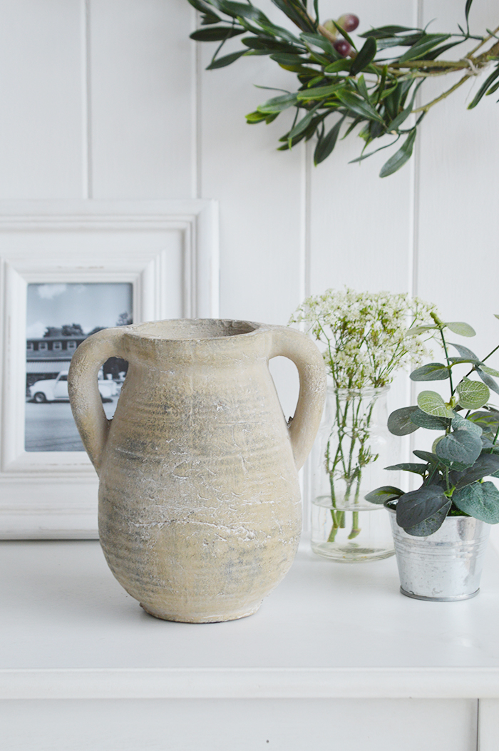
Length of the two-handled stone jar at (199, 461) (longest side)? Tell me briefly.
=> Roughly 9.4in.
Does the baby's breath flowers at (355, 371) measure wider than 7.4in across? True or false?
=> false
what depth is the baby's breath flowers at (355, 371) at
Tell me briefly.
=> Roughly 36.3in.
What's the minimum gripper opening that fits around the glass jar at (352, 476)? Tell me briefly.
=> About 3.3in, judging by the image.
Give your best guess for how wide the galvanized metal pot at (441, 558) is. Tell me briefly.
=> Something like 3.0in.
Grasp planning: width of the black and white photograph at (56, 353)? Tell me briefly.
=> That'd be about 4.2in.
Give me the longest visible dimension of the glass jar at (352, 476). Tell me briefly.
=> Probably 6.6in.
